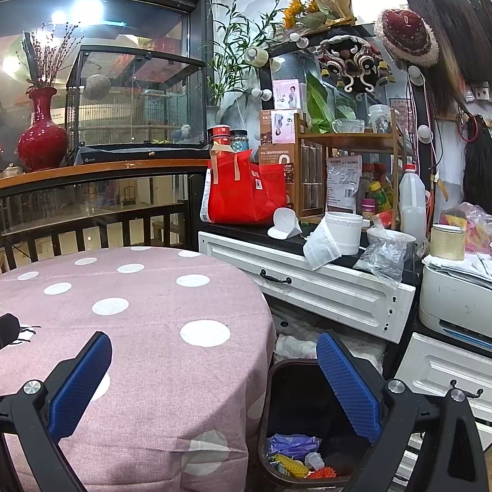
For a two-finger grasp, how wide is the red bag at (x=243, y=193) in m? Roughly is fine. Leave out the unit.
0.28
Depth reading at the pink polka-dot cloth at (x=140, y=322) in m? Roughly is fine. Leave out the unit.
0.39
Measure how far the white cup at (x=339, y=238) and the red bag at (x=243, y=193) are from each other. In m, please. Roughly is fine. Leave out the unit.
0.37
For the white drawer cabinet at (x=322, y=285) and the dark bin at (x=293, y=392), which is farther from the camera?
white drawer cabinet
